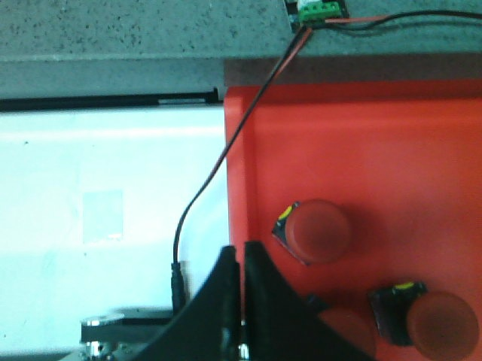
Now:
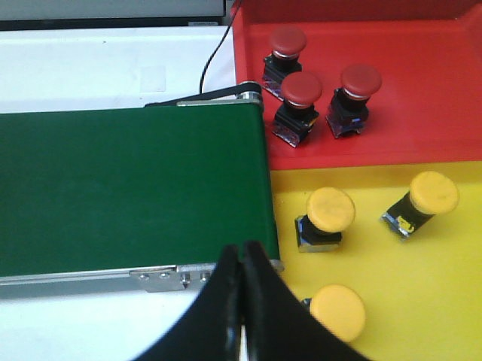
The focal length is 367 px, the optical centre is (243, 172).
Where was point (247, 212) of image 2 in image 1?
out of view
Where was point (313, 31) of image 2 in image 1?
[354, 120]
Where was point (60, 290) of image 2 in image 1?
out of view
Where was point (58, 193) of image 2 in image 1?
out of view
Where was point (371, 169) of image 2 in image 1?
out of view
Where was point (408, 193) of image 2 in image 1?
out of view
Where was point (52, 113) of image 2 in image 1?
out of view
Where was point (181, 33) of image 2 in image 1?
[147, 121]
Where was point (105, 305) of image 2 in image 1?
out of view
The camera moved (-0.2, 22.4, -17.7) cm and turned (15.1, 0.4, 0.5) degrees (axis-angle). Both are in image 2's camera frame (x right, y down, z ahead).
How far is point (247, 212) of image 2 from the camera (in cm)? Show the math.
Match in image 1: out of view, so can't triangulate
Estimated depth ≈ 29.2 cm
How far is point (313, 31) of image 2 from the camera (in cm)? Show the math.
Match in image 1: (354, 120)
Lens distortion: small
Without the rotation = (354, 120) rotated by (-15.1, -0.4, -0.5) degrees = (351, 216)
Shift in y = 216 − 31 = 185 px
Pixels from centre = 216 − 172 = 44 px
Depth = (focal length × move down − pixels from centre × move ahead) / shift = (367 × 22.4 − 44 × (-17.7)) / 185 = (8220.8 − (-778.8)) / 185 = 8999.6 / 185 = 48.6 cm
